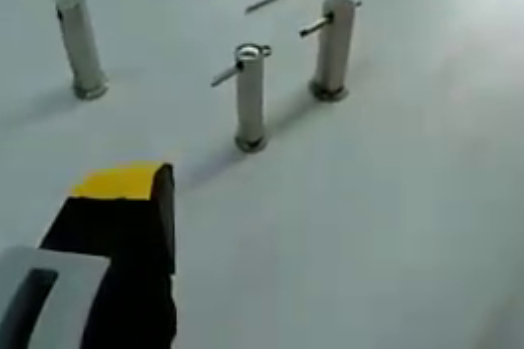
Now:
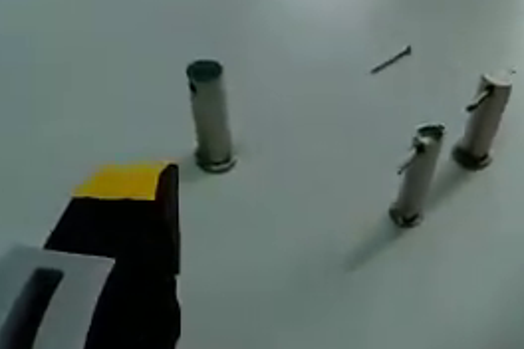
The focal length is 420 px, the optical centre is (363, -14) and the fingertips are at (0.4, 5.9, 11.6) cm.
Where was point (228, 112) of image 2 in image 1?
[94, 43]
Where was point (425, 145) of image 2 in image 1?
[245, 62]
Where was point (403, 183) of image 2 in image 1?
[238, 105]
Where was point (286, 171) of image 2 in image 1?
[149, 98]
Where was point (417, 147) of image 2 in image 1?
[238, 65]
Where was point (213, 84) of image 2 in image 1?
[77, 14]
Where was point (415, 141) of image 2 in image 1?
[236, 59]
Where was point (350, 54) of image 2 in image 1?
out of view
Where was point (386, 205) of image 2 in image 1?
[233, 131]
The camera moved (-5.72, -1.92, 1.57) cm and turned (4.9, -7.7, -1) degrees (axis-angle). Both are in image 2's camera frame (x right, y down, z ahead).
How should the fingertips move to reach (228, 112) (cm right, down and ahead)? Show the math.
Same point in image 1: (94, 43)
Lens distortion: too large to triangulate
Depth ~ 21.1 cm
Right of the camera ~ -7.3 cm
Down from the camera ~ 6.9 cm
Offset = (right, down, depth) - fingertips = (-7.3, 6.9, 21.1) - (0.4, 5.9, 11.6) = (-7.7, 1.0, 9.5) cm
Would the fingertips close on that exact spot? no
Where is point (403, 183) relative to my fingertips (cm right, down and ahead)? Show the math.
Same point in image 1: (238, 105)
Lens distortion: too large to triangulate
Depth ~ 18.8 cm
Right of the camera ~ 2.0 cm
Down from the camera ~ 9.6 cm
Offset = (right, down, depth) - fingertips = (2.0, 9.6, 18.8) - (0.4, 5.9, 11.6) = (1.6, 3.7, 7.2) cm
Would the fingertips close on that exact spot? no
